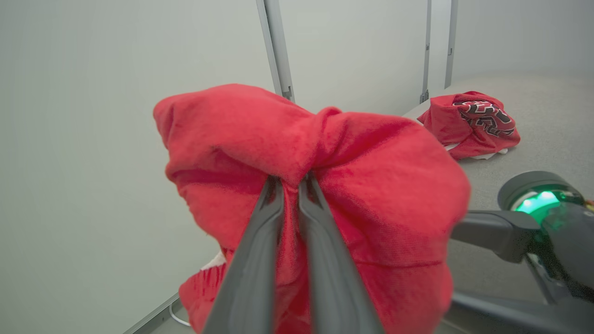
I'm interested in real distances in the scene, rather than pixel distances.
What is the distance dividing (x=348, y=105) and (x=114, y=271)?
937 mm

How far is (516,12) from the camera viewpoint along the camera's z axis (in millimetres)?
982

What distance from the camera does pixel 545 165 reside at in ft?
1.21

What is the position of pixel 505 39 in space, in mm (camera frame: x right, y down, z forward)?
(1029, -598, 1063)

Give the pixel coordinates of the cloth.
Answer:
(371, 185)

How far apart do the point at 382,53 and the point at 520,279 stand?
1.01 metres

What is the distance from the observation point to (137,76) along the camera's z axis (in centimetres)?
46.3

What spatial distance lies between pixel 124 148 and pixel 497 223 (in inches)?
23.60

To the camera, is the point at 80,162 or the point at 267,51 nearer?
the point at 80,162

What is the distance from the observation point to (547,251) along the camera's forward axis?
0.10 m

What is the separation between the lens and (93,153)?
44.2cm

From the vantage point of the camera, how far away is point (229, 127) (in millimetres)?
100

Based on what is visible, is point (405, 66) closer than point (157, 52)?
No

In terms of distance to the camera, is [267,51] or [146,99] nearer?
[146,99]

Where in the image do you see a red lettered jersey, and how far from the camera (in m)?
[471, 121], 0.401 m

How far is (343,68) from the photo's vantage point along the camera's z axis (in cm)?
89.6

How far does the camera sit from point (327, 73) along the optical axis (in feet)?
2.76

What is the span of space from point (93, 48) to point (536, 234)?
0.63 m

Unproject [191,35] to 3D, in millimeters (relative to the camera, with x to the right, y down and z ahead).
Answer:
(-244, -288, 515)
